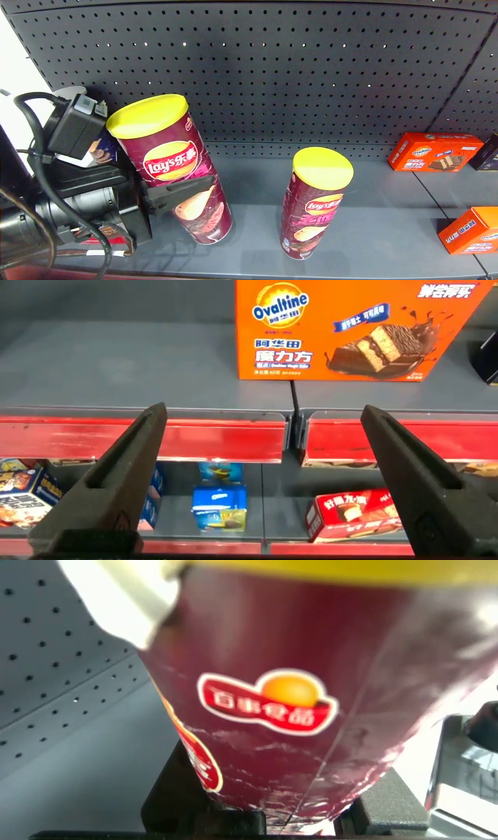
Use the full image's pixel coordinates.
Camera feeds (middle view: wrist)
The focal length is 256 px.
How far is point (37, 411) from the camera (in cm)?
21.8
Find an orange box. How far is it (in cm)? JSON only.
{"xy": [351, 330], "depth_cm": 20.0}
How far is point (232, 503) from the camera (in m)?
0.472
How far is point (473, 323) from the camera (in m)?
0.300
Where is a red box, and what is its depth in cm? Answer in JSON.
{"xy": [354, 512], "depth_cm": 47.4}
